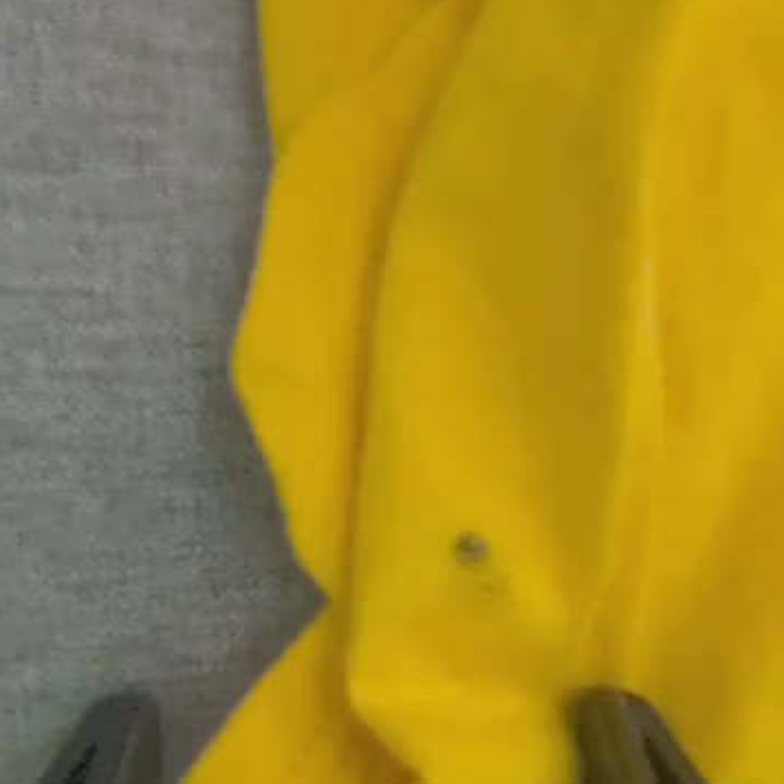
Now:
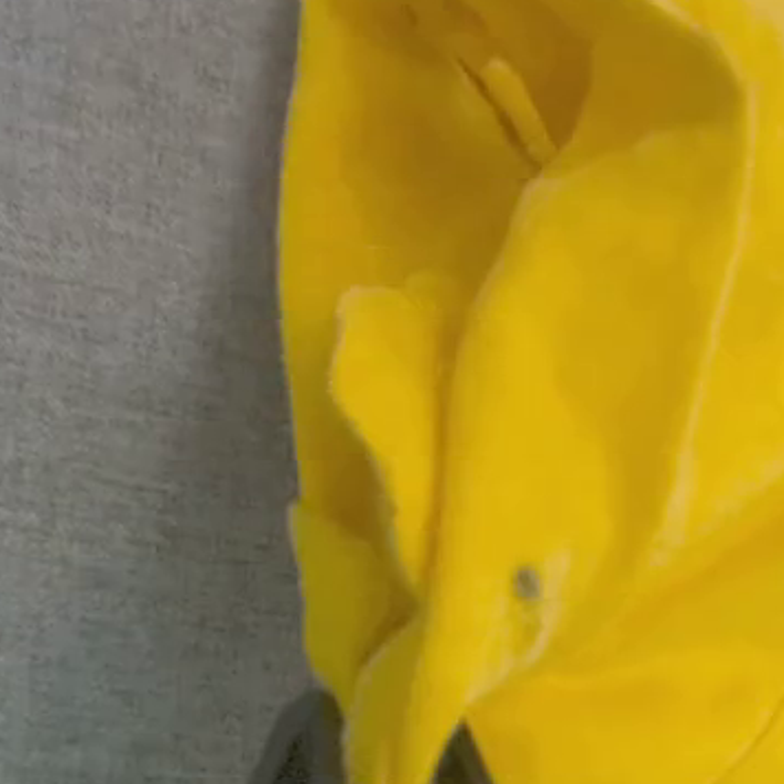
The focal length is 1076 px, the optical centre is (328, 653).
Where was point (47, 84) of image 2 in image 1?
out of view
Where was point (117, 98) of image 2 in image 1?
out of view
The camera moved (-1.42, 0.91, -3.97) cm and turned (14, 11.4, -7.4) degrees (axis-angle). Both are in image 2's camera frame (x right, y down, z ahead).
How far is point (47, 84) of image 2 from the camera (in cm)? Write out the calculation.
Same point in image 1: out of view, so can't triangulate
Depth by eye ≈ 13.7 cm
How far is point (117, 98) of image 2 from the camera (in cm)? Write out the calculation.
Same point in image 1: out of view, so can't triangulate
Depth by eye ≈ 14.1 cm
